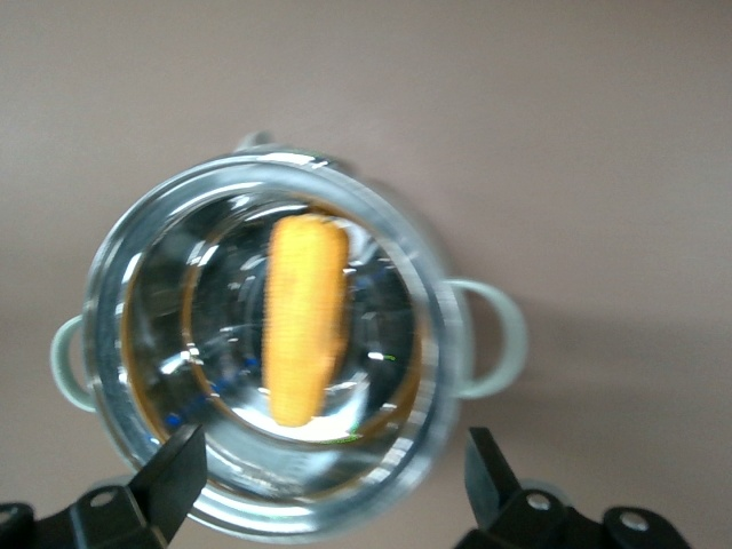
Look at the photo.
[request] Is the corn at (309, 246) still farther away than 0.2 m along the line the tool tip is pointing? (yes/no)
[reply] no
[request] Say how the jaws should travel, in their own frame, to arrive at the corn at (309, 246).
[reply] 2.7 cm left, 6.4 cm up, 13.5 cm forward
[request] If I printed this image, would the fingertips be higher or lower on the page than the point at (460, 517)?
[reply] higher
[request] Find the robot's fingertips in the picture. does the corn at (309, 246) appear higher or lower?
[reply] higher
